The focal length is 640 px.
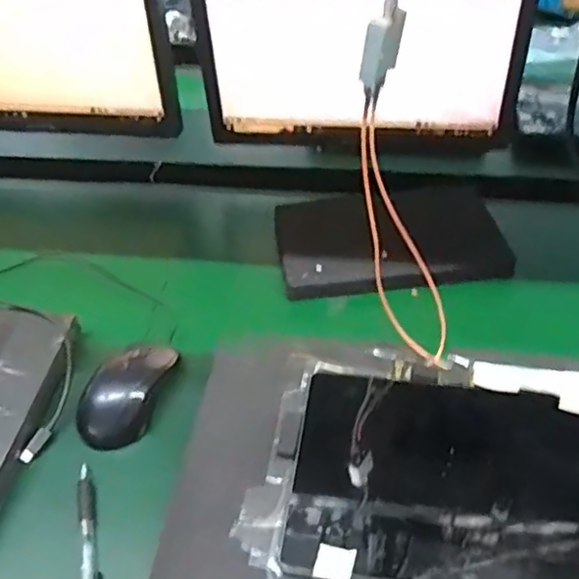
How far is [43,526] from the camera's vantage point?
480mm

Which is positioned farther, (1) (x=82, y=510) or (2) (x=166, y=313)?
(2) (x=166, y=313)

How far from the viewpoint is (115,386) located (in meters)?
0.55

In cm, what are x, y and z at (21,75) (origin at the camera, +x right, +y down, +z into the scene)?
(-37.9, -30.2, 91.5)

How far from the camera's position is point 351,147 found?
34.84 inches

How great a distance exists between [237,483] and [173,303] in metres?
0.30

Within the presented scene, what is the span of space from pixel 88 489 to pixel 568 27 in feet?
3.65

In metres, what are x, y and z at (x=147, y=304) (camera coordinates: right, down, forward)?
(-0.158, 0.017, 0.717)

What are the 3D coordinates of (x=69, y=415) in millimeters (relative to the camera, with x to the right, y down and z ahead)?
(-191, 110, 559)

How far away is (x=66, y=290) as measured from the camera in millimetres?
696

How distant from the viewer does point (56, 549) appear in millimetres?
467

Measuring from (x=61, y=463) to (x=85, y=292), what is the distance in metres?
0.23

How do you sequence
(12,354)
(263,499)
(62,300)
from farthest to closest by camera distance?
(62,300) → (12,354) → (263,499)

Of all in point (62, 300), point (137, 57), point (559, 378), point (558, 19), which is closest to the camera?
point (559, 378)

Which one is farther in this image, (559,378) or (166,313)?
(166,313)

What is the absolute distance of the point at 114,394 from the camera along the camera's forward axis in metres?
0.54

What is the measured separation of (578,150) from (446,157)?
0.18 meters

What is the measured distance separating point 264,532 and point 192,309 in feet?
1.09

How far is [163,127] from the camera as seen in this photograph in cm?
82.0

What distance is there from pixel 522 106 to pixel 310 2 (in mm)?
364

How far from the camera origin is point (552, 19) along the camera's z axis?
3.871 ft

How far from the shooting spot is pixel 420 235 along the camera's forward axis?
30.80 inches

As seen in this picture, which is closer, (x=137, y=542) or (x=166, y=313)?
(x=137, y=542)
